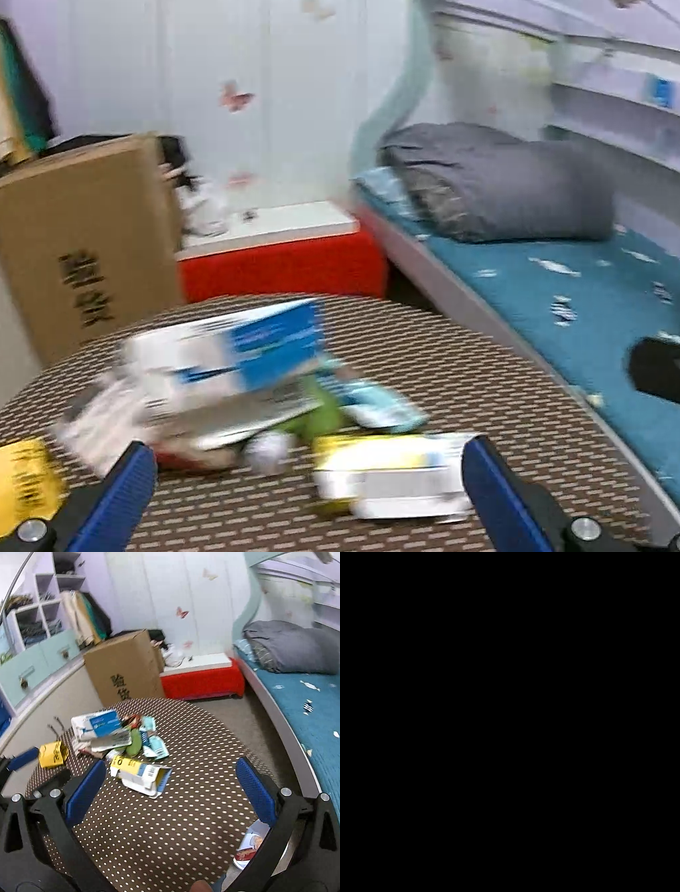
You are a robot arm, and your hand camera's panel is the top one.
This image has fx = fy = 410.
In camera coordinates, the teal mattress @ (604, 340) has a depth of 34.6 inches.
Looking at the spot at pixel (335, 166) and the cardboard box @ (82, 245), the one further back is the spot at pixel (335, 166).
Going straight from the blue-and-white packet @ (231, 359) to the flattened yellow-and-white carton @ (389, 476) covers 4.6 inches.
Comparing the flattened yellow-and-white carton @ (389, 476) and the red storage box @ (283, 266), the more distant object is the red storage box.
